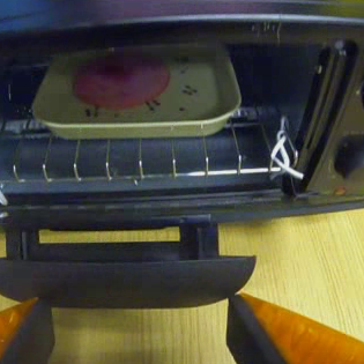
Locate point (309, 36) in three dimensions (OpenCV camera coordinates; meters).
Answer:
(0.067, -0.082, 0.170)

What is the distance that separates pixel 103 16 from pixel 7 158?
18.2cm

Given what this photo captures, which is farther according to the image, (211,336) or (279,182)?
(279,182)

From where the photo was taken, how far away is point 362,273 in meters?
0.274

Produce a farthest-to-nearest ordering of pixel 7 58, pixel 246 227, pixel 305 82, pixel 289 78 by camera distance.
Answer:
pixel 246 227
pixel 289 78
pixel 305 82
pixel 7 58

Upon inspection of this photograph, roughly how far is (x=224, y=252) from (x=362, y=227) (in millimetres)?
126

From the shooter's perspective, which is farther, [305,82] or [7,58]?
[305,82]

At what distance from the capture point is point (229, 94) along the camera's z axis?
297 millimetres

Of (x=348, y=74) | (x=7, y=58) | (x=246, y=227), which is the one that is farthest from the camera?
(x=246, y=227)

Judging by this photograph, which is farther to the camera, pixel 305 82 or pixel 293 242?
pixel 293 242

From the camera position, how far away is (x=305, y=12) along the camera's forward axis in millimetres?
167

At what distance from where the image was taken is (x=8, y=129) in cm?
30.5

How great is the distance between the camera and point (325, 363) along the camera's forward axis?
95 mm

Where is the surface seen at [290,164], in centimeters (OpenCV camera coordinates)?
(8.0, -1.4, 27.0)

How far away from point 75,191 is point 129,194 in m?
0.041

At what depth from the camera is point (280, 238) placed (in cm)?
29.8

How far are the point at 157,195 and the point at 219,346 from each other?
132 millimetres

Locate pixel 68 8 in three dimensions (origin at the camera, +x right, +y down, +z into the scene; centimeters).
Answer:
(-5.7, -10.3, 17.0)

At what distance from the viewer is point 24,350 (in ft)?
0.355

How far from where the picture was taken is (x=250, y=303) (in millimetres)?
144

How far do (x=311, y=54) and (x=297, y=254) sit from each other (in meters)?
0.172

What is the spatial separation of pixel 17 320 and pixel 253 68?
1.027 ft

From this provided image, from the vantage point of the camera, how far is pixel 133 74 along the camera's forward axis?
1.044 ft
